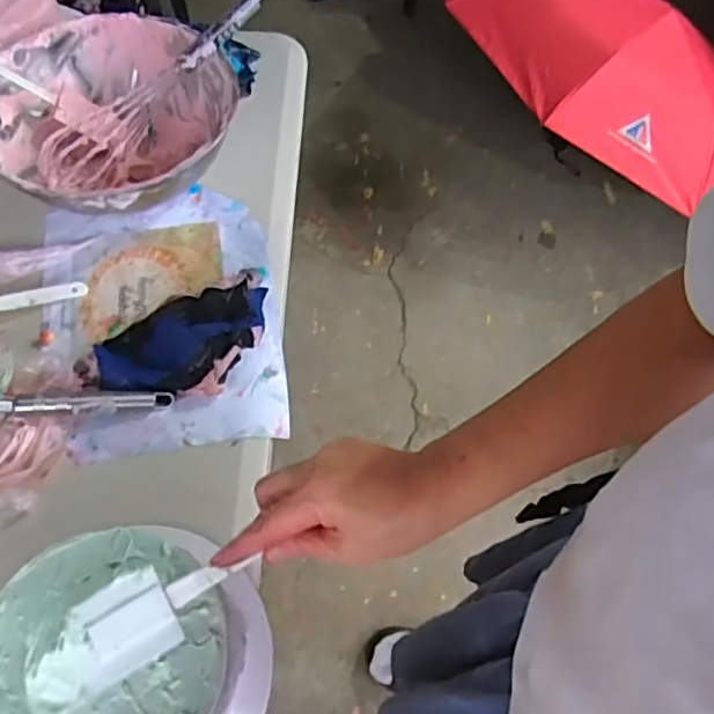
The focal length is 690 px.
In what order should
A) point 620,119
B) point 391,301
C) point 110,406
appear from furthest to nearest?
point 391,301
point 620,119
point 110,406

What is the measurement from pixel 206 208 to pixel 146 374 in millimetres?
200

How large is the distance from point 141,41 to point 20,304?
0.981 ft

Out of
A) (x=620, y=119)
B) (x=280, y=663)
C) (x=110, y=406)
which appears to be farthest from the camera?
(x=620, y=119)

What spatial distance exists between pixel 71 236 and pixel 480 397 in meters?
0.977

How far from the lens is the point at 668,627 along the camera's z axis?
8.70 inches

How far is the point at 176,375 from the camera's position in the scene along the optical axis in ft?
1.902

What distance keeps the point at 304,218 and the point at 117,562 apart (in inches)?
51.21

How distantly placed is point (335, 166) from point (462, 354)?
629 mm

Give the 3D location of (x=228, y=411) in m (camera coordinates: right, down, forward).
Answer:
(-0.109, 0.045, 0.590)

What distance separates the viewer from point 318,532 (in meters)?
0.396

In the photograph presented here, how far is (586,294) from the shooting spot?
5.326 feet

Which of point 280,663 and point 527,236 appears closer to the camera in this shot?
point 280,663

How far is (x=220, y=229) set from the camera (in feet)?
2.228

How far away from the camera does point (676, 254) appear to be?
5.383ft

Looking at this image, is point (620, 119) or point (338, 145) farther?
point (338, 145)

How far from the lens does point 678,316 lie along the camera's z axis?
377 millimetres

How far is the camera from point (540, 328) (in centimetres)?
158.4

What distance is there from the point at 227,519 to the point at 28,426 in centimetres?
17.3

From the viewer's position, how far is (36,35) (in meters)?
0.664

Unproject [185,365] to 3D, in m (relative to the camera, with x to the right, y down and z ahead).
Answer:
(-0.142, 0.006, 0.578)

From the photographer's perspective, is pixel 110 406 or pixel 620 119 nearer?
pixel 110 406

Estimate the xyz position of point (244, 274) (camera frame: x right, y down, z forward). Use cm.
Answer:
(-9.9, -7.3, 61.0)
